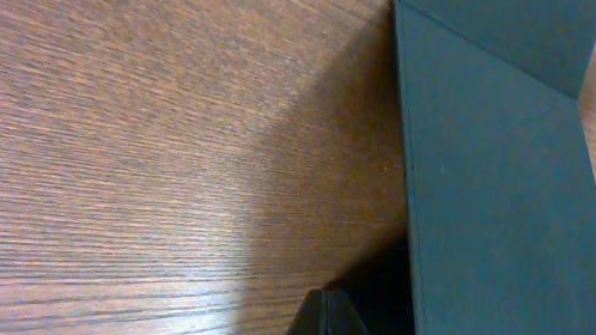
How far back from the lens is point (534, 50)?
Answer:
Approx. 10.1 inches
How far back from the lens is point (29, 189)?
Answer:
Approx. 5.9 inches
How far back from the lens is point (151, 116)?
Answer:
Approx. 6.4 inches
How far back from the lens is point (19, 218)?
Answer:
Approx. 5.9 inches
